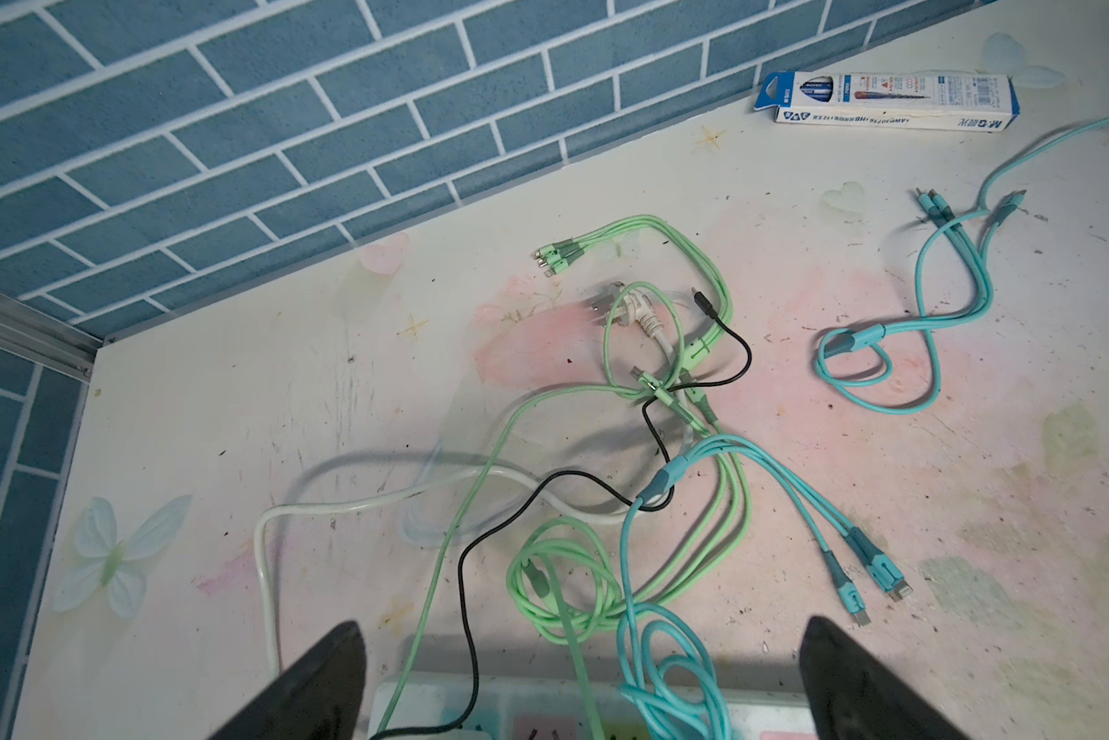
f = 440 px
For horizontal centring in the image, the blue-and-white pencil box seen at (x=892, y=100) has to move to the left.
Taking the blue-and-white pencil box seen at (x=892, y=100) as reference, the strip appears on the left side in the photo.
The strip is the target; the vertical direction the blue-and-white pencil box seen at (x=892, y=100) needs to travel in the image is down.
